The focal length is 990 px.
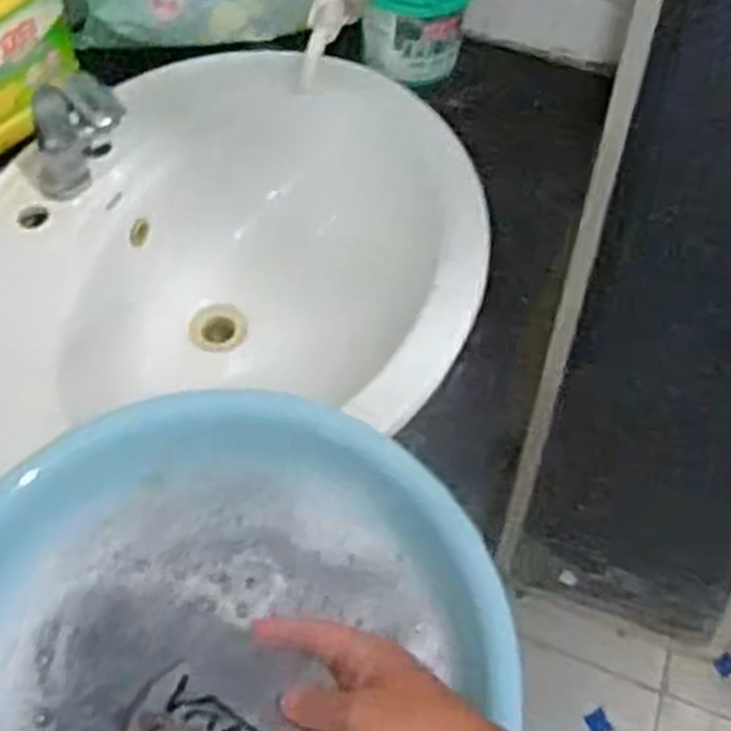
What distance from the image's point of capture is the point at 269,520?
0.672 meters

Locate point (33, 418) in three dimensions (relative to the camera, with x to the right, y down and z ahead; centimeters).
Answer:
(-26.2, 3.9, 80.5)

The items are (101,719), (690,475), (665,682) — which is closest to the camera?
(101,719)

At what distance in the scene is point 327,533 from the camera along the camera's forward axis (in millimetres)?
664

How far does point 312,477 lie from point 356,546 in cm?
5.1

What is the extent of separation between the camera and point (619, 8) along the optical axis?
997mm

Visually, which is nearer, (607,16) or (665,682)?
(607,16)

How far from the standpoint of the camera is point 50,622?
626mm

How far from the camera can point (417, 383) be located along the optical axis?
0.799 meters

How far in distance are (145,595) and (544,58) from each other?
0.713 metres

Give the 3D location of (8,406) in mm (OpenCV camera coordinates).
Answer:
(-281, 29, 800)

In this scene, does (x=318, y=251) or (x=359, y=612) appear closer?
(x=359, y=612)

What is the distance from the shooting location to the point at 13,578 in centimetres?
61.4

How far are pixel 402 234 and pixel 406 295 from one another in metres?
0.060

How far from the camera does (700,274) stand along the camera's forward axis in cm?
114.7

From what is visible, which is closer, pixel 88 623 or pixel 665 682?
pixel 88 623

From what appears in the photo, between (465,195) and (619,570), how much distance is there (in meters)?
0.724

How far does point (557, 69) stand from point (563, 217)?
0.174 metres

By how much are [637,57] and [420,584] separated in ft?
1.914

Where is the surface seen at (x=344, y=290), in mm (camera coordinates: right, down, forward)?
(-20, -77, 992)

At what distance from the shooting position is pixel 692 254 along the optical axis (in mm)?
1146

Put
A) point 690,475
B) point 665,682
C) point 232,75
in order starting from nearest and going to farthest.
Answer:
point 232,75, point 690,475, point 665,682

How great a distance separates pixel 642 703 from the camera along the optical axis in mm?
1446
